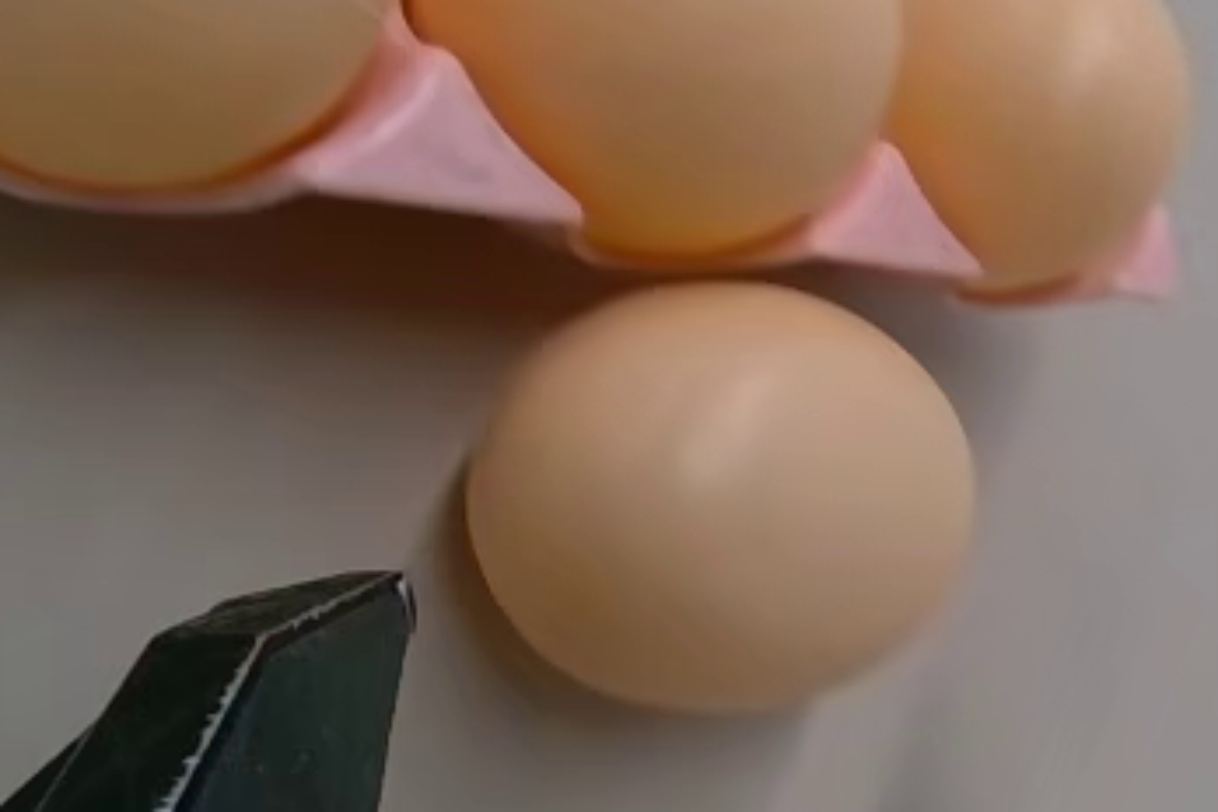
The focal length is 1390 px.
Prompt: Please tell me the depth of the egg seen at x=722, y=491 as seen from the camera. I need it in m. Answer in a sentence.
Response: Relative to the camera, the egg seen at x=722, y=491 sits at a depth of 0.109 m.

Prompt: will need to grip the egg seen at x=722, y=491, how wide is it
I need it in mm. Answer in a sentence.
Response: The real-world width of the egg seen at x=722, y=491 is close to 46 mm.

